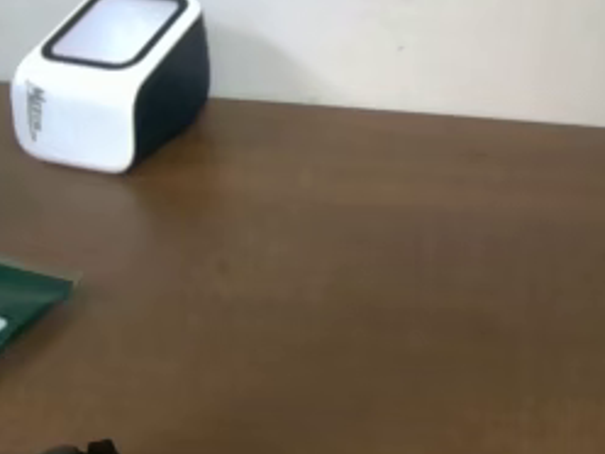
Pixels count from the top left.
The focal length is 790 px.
Query: How long would a straight line from point [25, 179] to point [335, 152] be?
(a) 12.1 inches
(b) 18.9 inches
(c) 5.0 inches
(d) 7.8 inches
Result: (d) 7.8 inches
Query: If I drew a straight line from point [110, 191] to point [174, 69], how long would it be?
(a) 3.7 inches
(b) 1.8 inches
Result: (a) 3.7 inches
Query: What's the camera's distance to point [147, 35]?
(a) 42.7 inches
(b) 83.0 inches
(c) 22.0 inches
Result: (c) 22.0 inches
Query: Depth comparison between point [230, 67] and point [6, 318]: which is farther?
(a) point [6, 318]
(b) point [230, 67]
Result: (b) point [230, 67]
Query: What's the camera depth reading for point [174, 69]?
(a) 35.2 inches
(b) 22.2 inches
Result: (b) 22.2 inches
Query: From this vantage point, how far off is point [335, 152]?
(a) 15.7 inches
(b) 22.5 inches
Result: (b) 22.5 inches
